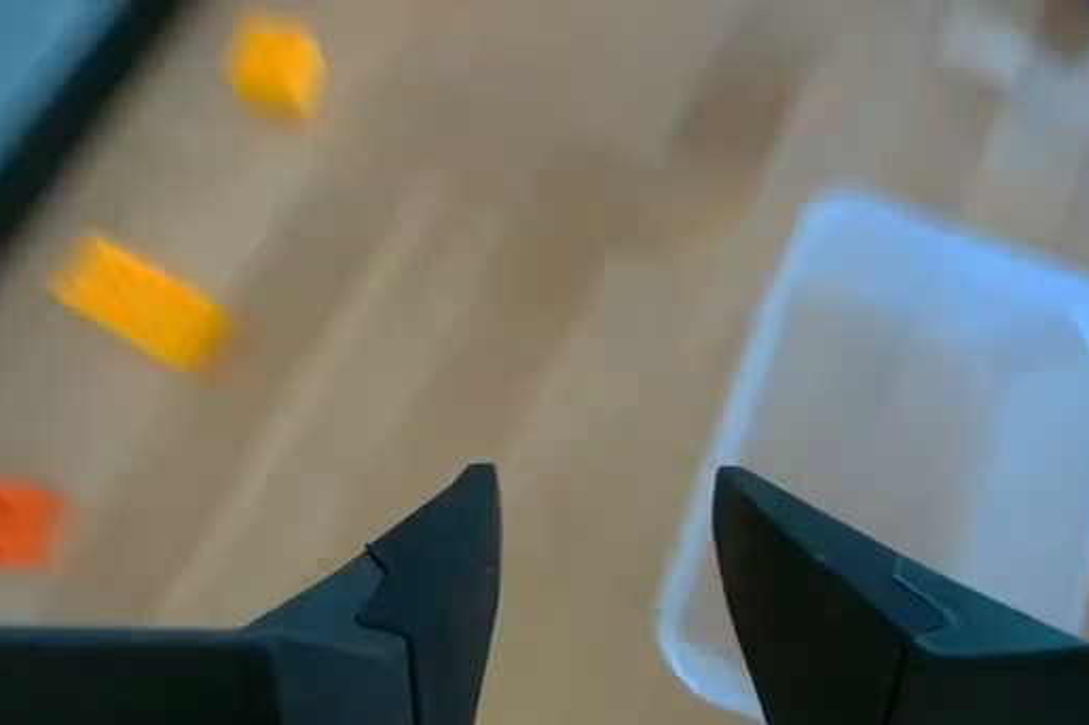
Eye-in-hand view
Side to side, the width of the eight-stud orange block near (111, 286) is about 31mm.
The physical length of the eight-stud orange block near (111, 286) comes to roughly 66mm.
